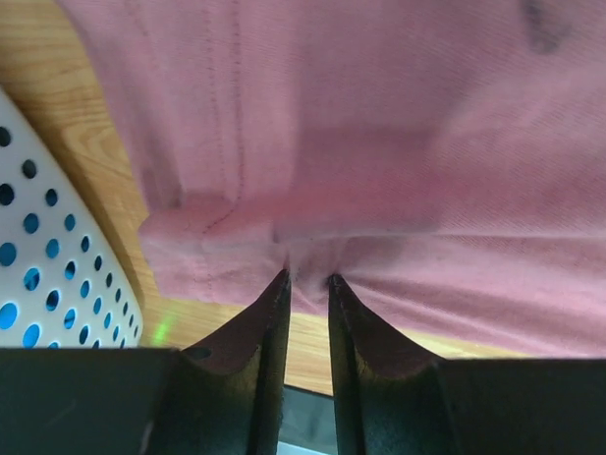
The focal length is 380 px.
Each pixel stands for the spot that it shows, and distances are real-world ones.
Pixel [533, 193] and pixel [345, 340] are 7 cm apart.
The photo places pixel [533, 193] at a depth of 11 cm.
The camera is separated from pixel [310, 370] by 22 cm.
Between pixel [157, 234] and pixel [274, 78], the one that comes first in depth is pixel [274, 78].
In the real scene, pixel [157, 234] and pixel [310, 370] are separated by 13 cm, point to point.
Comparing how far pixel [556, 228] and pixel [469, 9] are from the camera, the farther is pixel [556, 228].
